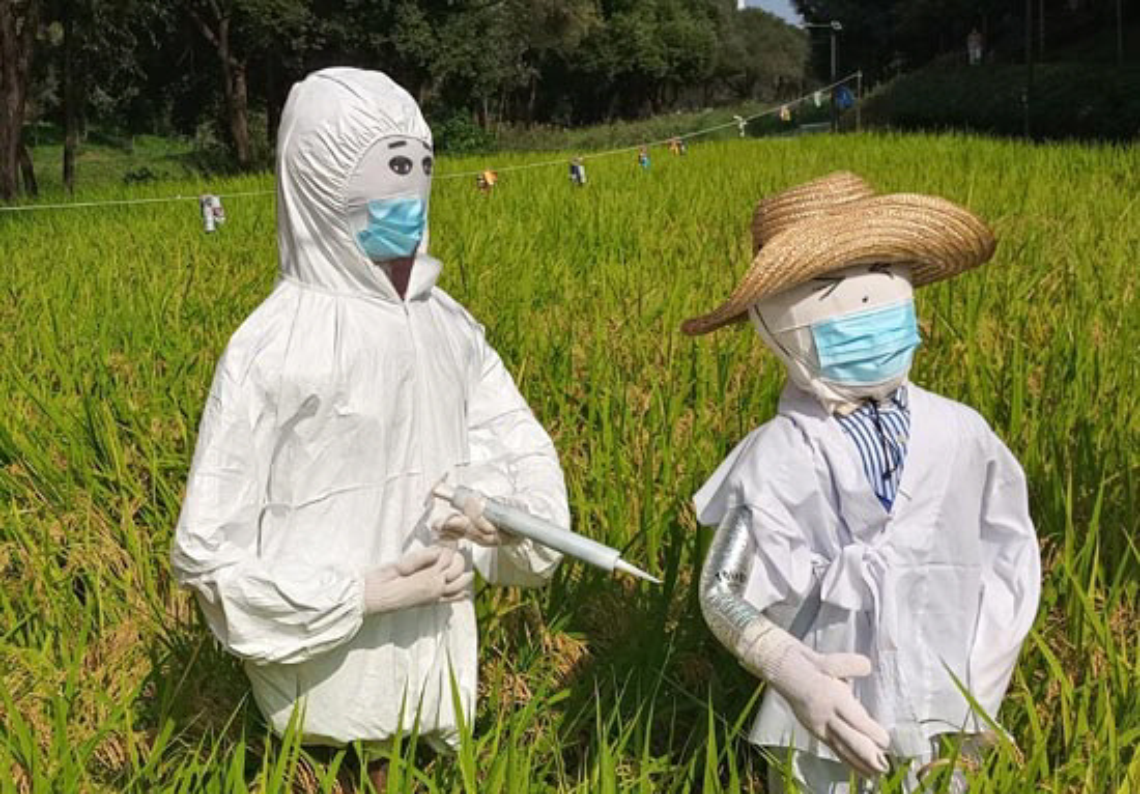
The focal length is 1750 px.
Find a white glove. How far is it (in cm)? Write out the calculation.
Position in the image: (819, 693)
Endpoints: (751, 625), (888, 768)
Size in the image = √((888 − 751)² + (768 − 625)²) = 198 px
Real size ≈ 24.3 cm
Distance = focal length × real size / size in the image = 1750 × 24.3 / 198 = 214.8 cm
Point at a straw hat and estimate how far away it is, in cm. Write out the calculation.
Position in the image: (848, 239)
Endpoints: (682, 326), (977, 218)
Size in the image = √((977 − 682)² + (326 − 218)²) = 314 px
Real size ≈ 41.1 cm
Distance = focal length × real size / size in the image = 1750 × 41.1 / 314 = 229.1 cm
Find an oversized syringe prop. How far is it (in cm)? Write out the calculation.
Position in the image: (542, 531)
Endpoints: (434, 488), (660, 581)
Size in the image = √((660 − 434)² + (581 − 488)²) = 244 px
Real size ≈ 31.1 cm
Distance = focal length × real size / size in the image = 1750 × 31.1 / 244 = 223.1 cm
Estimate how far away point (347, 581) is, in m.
2.31
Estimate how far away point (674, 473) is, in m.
3.30
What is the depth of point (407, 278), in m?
2.43
